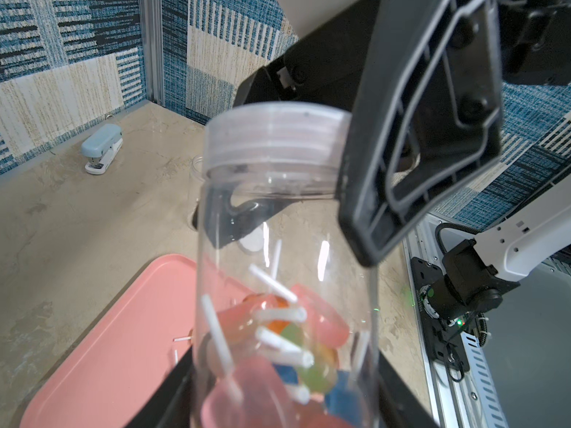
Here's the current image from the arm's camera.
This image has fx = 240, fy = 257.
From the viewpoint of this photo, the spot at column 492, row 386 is 39.3 centimeters away.
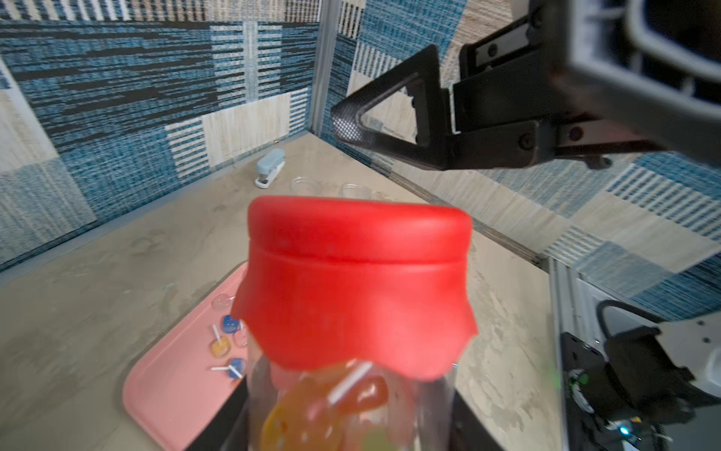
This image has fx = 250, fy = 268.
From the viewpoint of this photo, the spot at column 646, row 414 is 29.5 centimeters away.
